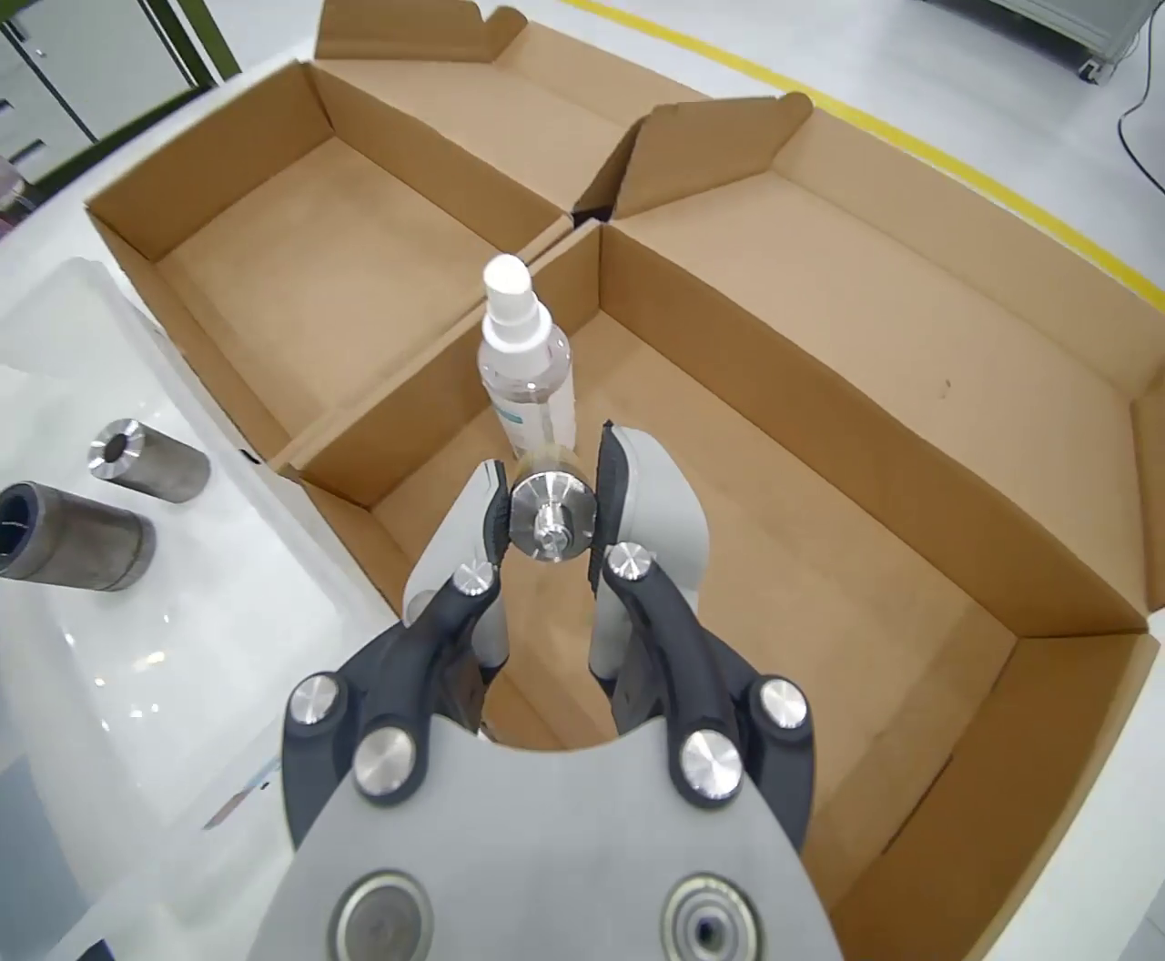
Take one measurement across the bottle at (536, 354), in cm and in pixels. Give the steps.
True span ~ 3.7 cm
Endpoints: (477, 358), (570, 352)
Apparent span = sqrt((570 - 477)**2 + (358 - 352)**2) = 93 px
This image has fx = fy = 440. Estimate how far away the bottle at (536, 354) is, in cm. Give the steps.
Distance from the camera = focal length * true span / apparent span = 440 * 3.7 / 93 = 17.5 cm
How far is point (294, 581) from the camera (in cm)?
25.4
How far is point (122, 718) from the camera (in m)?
0.230
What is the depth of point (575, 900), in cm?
4.5
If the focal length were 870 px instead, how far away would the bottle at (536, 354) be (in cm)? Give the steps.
Distance from the camera = focal length * true span / apparent span = 870 * 3.7 / 93 = 34.6 cm
